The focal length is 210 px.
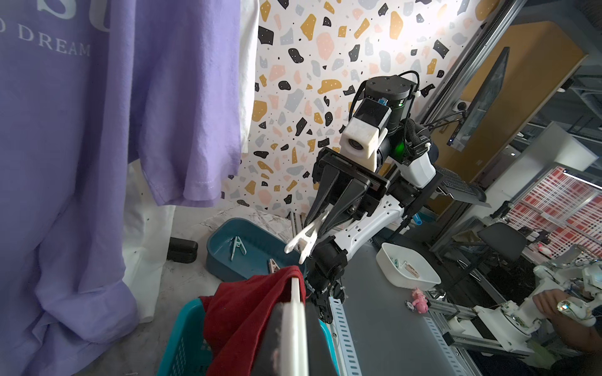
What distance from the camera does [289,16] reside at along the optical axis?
1.868 ft

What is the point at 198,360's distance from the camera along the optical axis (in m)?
0.348

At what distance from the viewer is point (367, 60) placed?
646 mm

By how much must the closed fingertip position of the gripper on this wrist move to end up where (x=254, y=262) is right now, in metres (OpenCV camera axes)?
(-0.116, 0.119, 0.477)

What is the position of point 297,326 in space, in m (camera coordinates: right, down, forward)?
(0.000, 0.041, 0.071)

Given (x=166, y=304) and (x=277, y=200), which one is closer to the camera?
(x=166, y=304)

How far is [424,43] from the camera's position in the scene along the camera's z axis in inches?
25.22

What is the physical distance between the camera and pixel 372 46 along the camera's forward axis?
2.069 ft

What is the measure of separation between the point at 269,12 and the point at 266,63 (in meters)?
0.110

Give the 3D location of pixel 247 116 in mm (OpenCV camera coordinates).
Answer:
(-70, -104, 294)

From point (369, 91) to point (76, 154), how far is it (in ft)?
1.130

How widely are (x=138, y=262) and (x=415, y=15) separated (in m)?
0.901

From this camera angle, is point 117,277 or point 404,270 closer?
point 117,277

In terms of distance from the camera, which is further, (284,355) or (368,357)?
(368,357)

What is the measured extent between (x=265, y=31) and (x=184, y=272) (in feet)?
2.015

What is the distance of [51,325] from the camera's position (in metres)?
0.284

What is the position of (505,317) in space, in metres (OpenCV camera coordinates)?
(0.771, 0.418, 0.776)

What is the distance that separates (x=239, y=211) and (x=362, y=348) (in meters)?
0.510

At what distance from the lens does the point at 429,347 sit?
62.3 centimetres

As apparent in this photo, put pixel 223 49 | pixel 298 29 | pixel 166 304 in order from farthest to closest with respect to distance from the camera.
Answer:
pixel 298 29, pixel 166 304, pixel 223 49

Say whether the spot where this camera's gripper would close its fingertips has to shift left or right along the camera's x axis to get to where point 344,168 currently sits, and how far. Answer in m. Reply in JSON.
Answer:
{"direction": "right", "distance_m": 0.061}

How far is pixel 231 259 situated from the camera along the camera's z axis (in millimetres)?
542

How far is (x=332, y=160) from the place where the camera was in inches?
11.04

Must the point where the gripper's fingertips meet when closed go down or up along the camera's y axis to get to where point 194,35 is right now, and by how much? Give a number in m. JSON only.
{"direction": "up", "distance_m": 0.178}

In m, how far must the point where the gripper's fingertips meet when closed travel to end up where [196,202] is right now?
0.215

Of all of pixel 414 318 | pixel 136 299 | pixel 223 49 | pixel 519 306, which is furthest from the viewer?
pixel 519 306

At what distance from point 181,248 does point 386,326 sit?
0.586 metres
